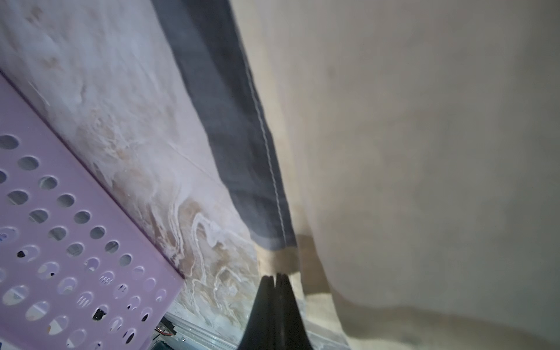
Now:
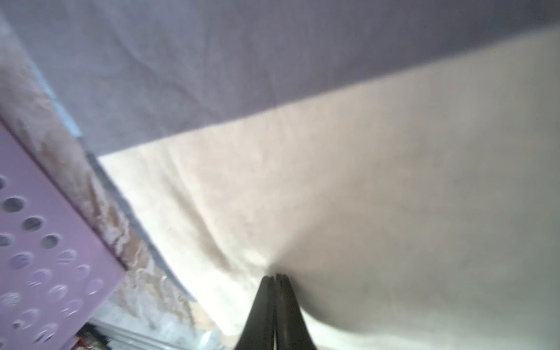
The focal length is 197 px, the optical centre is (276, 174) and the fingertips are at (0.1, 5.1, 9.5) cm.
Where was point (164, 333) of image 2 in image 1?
[217, 329]
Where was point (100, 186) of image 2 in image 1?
[158, 215]
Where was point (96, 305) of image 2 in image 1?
[164, 309]
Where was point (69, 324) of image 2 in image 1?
[146, 325]
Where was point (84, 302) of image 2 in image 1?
[154, 309]
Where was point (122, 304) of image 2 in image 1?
[182, 302]
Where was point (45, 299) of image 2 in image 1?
[127, 308]
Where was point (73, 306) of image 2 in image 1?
[147, 312]
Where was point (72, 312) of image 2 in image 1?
[147, 317]
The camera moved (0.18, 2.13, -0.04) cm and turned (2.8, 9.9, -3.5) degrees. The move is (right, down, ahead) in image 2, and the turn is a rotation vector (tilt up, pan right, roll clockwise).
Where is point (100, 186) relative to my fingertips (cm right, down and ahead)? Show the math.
Same point in image 1: (158, 215)
Lens distortion: small
With the camera's turn undone = (158, 215) rotated by (-2.8, -9.9, 3.5) degrees = (101, 222)
Disparity in y = 222 - 186 = 36 px
Pixels from centre = 222 - 174 = 48 px
Depth = (focal length * move down - pixels from centre * move ahead) / disparity = (197 * 2.13 - 48 * (-0.04)) / 36 = (419.61 - (-1.92)) / 36 = 421.53 / 36 = 11.7 cm
Right of the camera = (x - centre x) * depth / focal length = (100 - 276) * 11.7 / 197 = -10.5 cm
Down from the camera = (y - centre y) * depth / focal length = (186 - 174) * 11.7 / 197 = 0.7 cm
Offset = (right, down, depth) - fingertips = (-10.5, 0.7, 11.7) - (0.1, 5.1, 9.5) = (-10.6, -4.4, 2.2) cm
Between the fingers? no
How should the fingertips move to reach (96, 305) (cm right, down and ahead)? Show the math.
Same point in image 1: (164, 309)
Lens distortion: small, but non-square pixels can throw off triangulation
Depth ~ 15.2 cm
Right of the camera ~ -13.9 cm
Down from the camera ~ 9.5 cm
Offset = (right, down, depth) - fingertips = (-13.9, 9.5, 15.2) - (0.1, 5.1, 9.5) = (-14.0, 4.4, 5.7) cm
Between the fingers? no
